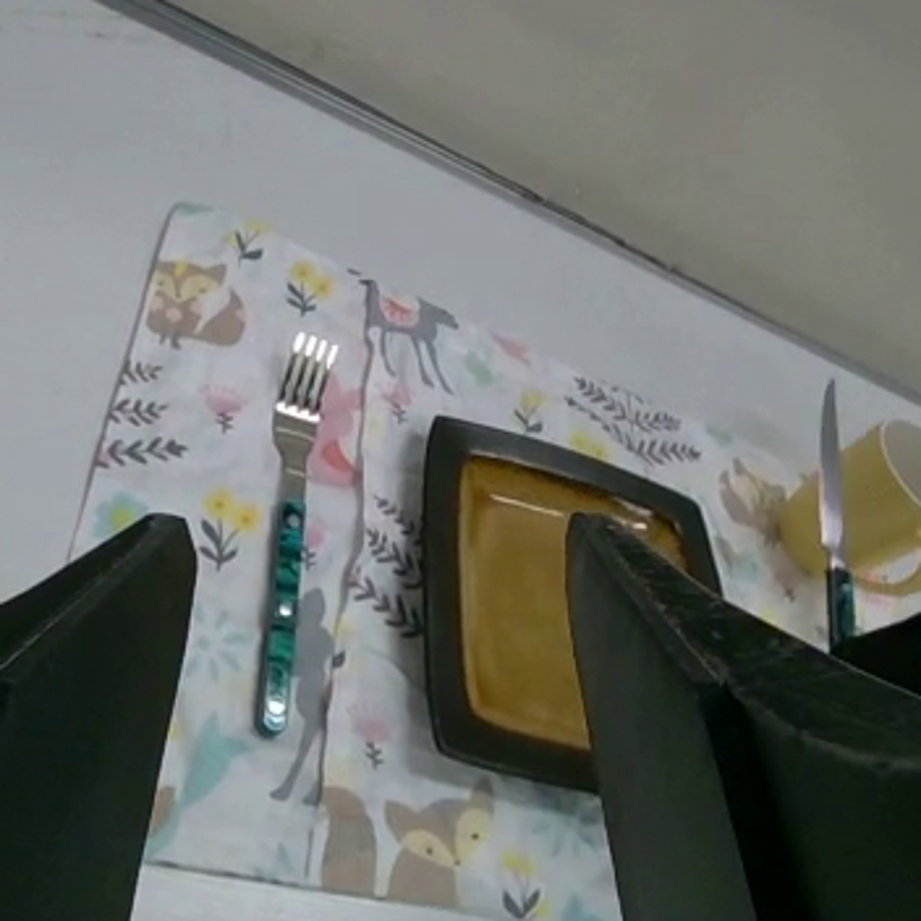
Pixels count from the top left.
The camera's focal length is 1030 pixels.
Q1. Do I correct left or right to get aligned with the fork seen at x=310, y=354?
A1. It's left for the fork seen at x=310, y=354.

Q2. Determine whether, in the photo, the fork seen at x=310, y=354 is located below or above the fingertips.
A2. The fork seen at x=310, y=354 appears above the fingertips in the photo.

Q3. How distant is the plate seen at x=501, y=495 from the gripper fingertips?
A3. Something like 0.426 m.

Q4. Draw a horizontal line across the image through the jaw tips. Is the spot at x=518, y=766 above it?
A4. No.

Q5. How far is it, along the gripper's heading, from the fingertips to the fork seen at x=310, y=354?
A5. About 0.303 m, forward only.

